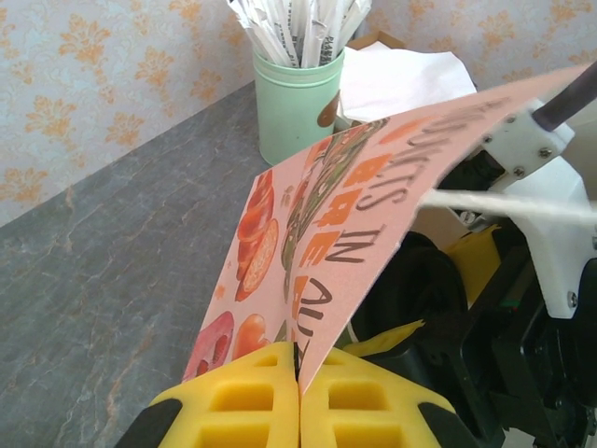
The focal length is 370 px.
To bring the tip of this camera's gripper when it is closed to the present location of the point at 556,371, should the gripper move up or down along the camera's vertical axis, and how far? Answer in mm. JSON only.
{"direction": "down", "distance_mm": 18}

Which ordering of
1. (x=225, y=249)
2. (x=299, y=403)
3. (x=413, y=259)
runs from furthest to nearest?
(x=225, y=249), (x=413, y=259), (x=299, y=403)

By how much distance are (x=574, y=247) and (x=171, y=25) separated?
19.83 inches

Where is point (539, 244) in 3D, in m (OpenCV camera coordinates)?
(0.083, 0.006, 0.123)

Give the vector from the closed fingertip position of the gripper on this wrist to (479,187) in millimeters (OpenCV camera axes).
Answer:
(64, -48, 34)

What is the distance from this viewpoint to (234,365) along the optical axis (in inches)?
3.04

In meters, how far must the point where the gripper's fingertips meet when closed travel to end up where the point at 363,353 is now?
0.077

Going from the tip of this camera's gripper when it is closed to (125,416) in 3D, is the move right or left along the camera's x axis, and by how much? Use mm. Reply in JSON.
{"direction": "left", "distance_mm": 156}

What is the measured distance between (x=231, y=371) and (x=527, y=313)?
10.6cm

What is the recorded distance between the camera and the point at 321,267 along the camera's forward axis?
0.084 meters

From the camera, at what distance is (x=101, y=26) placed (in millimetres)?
409

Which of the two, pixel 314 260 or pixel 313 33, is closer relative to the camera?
pixel 314 260

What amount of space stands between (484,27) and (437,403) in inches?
27.07

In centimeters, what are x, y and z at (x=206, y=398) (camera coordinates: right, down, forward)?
(-1.6, 3.1, 6.6)

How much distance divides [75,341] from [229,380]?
377 mm

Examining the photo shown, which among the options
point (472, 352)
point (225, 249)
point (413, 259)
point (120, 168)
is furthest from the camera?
point (120, 168)

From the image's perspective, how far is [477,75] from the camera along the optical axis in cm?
63.6

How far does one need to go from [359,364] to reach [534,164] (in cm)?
8.5

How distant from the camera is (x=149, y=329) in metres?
0.381

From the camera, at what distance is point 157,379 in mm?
353

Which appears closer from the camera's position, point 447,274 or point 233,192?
point 447,274

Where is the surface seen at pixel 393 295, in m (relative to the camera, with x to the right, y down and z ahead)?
(0.049, 0.035, 0.182)

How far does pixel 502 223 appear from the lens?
7.01 inches

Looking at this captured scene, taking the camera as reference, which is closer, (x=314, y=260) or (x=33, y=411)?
(x=314, y=260)

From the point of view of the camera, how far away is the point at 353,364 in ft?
0.254

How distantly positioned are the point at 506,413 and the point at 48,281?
1.477 feet

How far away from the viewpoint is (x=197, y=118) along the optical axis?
1.894ft
